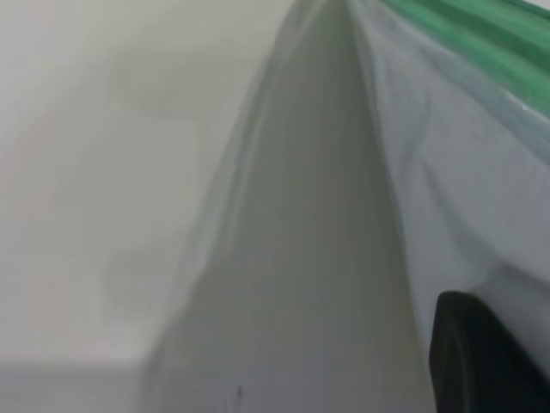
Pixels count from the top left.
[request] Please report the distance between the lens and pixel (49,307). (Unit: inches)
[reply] approx. 7.3 inches
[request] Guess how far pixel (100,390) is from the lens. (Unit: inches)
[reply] approx. 7.2 inches
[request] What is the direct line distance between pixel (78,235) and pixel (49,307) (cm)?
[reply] approx. 2.8 centimeters
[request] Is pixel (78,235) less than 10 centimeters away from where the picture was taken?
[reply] nope
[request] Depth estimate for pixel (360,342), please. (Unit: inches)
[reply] approx. 9.1 inches
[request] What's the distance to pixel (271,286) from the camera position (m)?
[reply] approx. 0.225 meters
